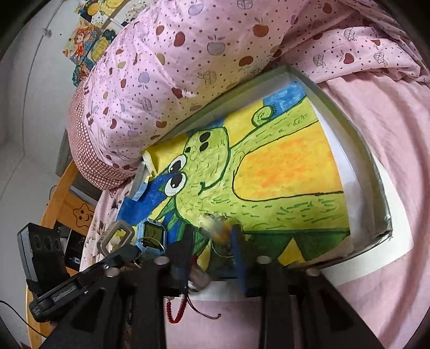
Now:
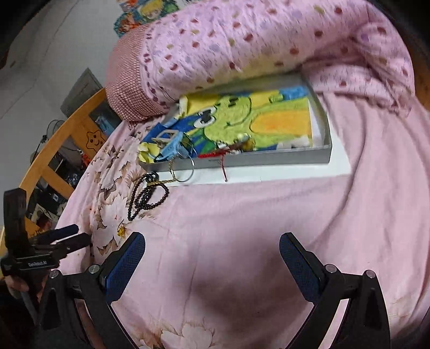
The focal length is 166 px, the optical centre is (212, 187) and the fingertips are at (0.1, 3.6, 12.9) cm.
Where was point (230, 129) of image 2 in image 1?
[206, 196]
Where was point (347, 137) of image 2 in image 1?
[396, 162]
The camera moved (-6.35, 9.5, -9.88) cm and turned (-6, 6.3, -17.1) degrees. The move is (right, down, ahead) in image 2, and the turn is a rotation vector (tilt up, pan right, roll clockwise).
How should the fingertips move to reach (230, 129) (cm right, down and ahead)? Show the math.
In image 1: (206, 196)
Lens distortion: too large to triangulate
Estimated depth ~ 30.2 cm
Right of the camera ~ 3.5 cm
Down from the camera ~ -11.1 cm
Offset = (right, down, depth) - fingertips = (3.5, -11.1, 30.2) - (0.1, 3.6, 12.9) = (3.4, -14.7, 17.3) cm
If I closed now, would that point be between the fingertips? no
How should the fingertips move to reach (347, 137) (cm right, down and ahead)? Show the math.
In image 1: (396, 162)
Lens distortion: too large to triangulate
Estimated depth ~ 18.3 cm
Right of the camera ~ 21.0 cm
Down from the camera ~ -7.8 cm
Offset = (right, down, depth) - fingertips = (21.0, -7.8, 18.3) - (0.1, 3.6, 12.9) = (20.9, -11.4, 5.4) cm
If I closed now, would that point be between the fingertips? no
